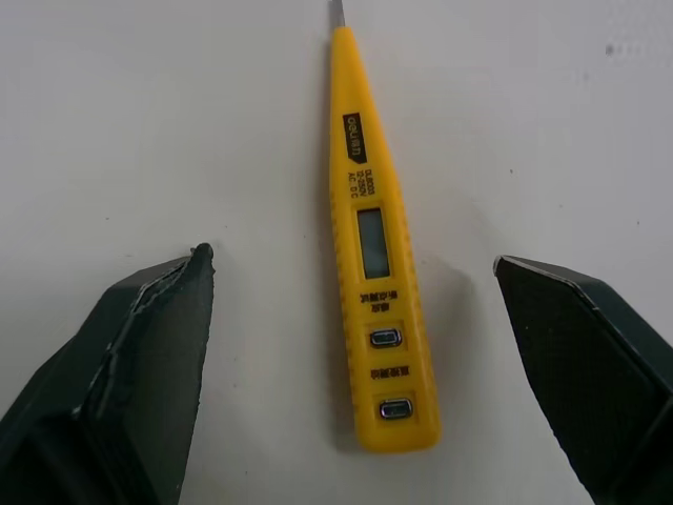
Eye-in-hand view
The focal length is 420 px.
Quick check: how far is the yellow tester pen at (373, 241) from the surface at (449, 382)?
about 38 millimetres
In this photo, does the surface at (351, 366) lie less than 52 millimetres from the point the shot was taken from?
no
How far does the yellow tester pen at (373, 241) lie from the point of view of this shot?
about 96 millimetres
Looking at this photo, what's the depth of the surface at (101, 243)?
about 101 millimetres
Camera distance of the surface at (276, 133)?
about 109 millimetres
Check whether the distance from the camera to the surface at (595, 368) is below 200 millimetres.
yes
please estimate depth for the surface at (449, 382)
about 97 millimetres
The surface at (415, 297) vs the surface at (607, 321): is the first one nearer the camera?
no
